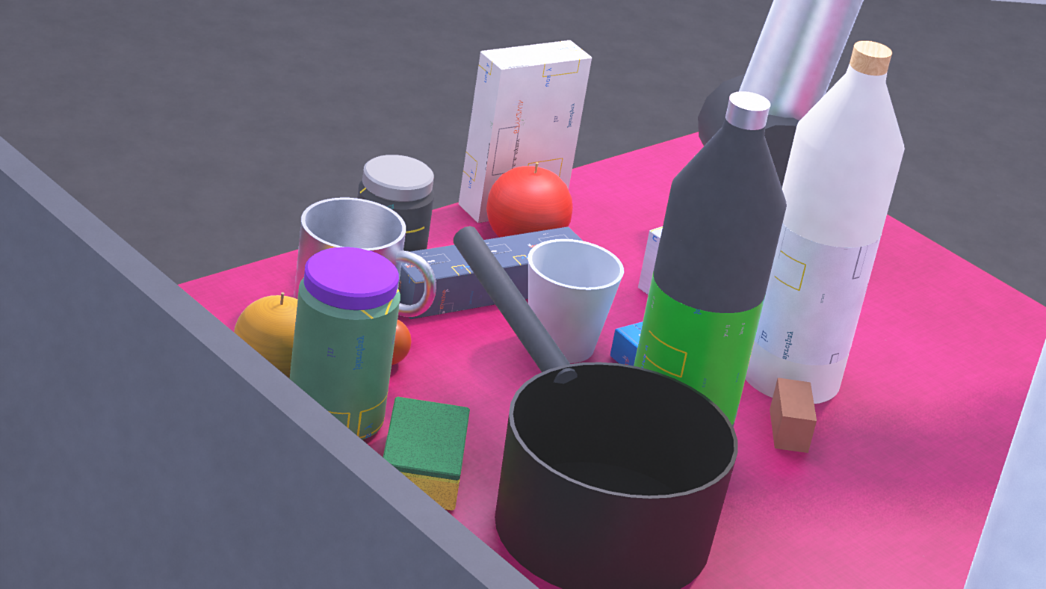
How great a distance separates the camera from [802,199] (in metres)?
1.632

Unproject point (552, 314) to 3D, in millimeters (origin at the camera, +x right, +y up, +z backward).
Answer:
(25, -17, -1689)

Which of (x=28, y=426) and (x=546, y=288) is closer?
(x=28, y=426)

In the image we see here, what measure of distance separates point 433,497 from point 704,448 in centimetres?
21.0

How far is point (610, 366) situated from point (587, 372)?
1.8 centimetres

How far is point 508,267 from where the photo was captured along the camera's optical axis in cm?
176.8

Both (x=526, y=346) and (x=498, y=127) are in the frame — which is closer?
(x=526, y=346)

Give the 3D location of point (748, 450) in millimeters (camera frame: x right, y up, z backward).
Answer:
(184, -127, -1647)

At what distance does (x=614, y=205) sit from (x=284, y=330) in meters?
0.484

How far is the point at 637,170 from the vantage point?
2046mm

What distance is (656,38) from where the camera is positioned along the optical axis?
3.936 meters

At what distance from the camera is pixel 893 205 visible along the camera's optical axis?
3.471 m

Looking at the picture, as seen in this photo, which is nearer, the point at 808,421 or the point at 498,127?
the point at 808,421

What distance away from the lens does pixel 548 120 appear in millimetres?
1883

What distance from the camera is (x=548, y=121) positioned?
188.4cm

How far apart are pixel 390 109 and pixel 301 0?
459mm

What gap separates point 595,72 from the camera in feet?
12.329

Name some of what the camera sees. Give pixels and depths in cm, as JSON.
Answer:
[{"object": "cup", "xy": [572, 292], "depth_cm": 166.9}, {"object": "bottle", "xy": [716, 259], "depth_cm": 149.7}]
